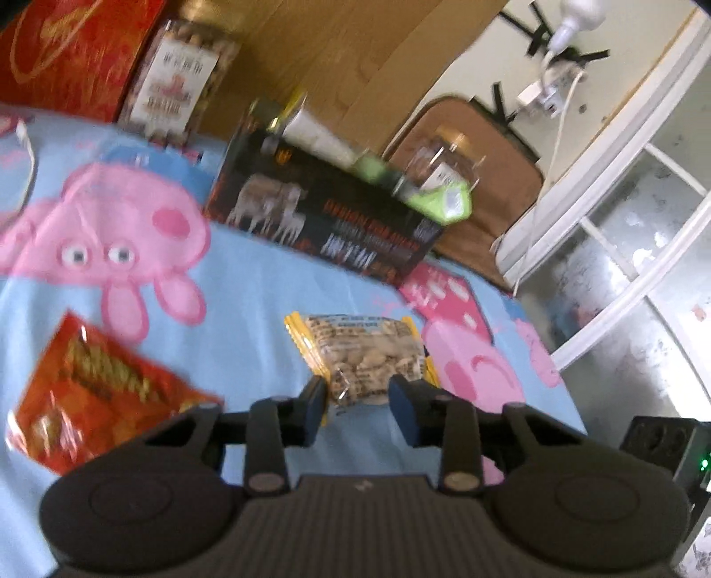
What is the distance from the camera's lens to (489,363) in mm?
341

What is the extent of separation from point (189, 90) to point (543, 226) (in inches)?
28.65

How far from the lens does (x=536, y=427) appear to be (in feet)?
0.255

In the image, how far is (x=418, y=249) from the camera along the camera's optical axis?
0.967 ft

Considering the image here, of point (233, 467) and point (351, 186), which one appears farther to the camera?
point (351, 186)

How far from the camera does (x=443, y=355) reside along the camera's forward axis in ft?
0.962

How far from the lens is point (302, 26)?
309 millimetres

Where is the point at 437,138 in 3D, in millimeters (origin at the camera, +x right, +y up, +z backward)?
(107, 240, -423)

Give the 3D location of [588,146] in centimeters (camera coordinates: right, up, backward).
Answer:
(51.7, 36.6, -56.6)

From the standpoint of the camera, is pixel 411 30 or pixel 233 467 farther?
pixel 411 30

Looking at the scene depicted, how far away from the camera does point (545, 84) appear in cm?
38.7

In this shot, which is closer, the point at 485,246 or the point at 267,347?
the point at 267,347

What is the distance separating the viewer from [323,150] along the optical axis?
29.5 centimetres

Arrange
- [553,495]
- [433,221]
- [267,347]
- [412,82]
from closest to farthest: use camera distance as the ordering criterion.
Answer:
[553,495] → [267,347] → [433,221] → [412,82]

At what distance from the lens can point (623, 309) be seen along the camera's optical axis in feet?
1.588

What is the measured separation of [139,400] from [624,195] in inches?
33.32

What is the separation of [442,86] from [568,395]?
0.538m

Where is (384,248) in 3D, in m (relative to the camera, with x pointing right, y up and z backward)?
(0.018, 0.049, -0.284)

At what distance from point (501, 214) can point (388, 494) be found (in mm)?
696

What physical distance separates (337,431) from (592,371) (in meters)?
0.580

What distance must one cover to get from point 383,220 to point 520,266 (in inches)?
22.45

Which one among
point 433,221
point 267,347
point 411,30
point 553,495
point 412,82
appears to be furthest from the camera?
point 412,82

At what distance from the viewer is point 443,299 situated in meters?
0.379
